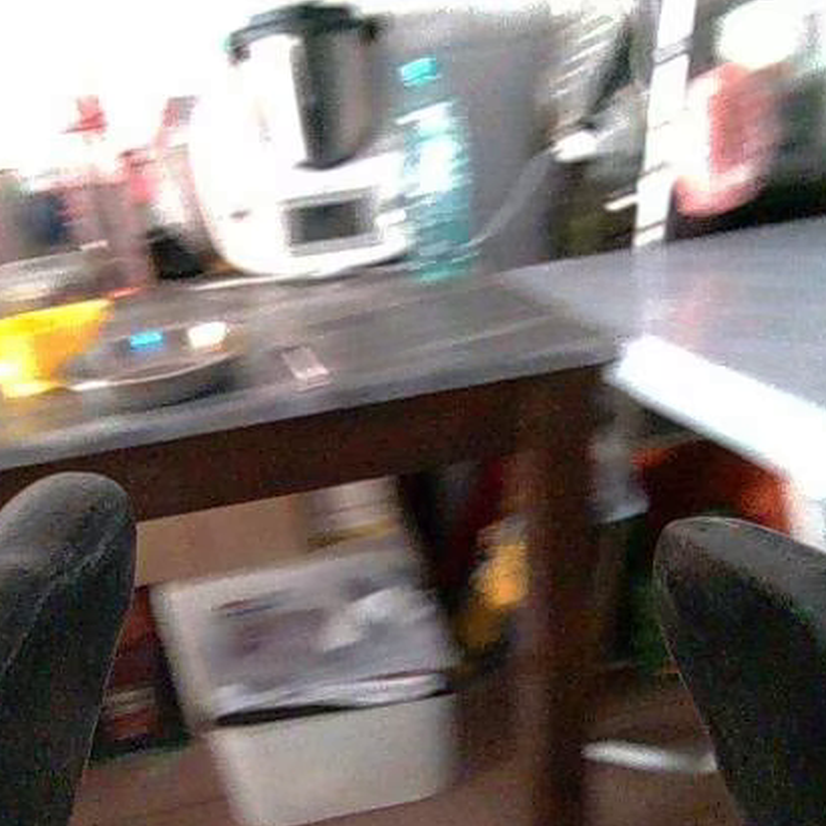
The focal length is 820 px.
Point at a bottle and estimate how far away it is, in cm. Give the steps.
Pixel: (435, 183)
Edges: (404, 170), (468, 166)
Span in pixels = √((468 - 404)² + (170 - 166)²) = 64 px
Actual span ≈ 6.9 cm
Depth = focal length × actual span / span in pixels = 820 × 6.9 / 64 = 88.4 cm
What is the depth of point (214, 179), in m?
0.994
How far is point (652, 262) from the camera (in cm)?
87.7
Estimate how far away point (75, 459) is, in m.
0.608
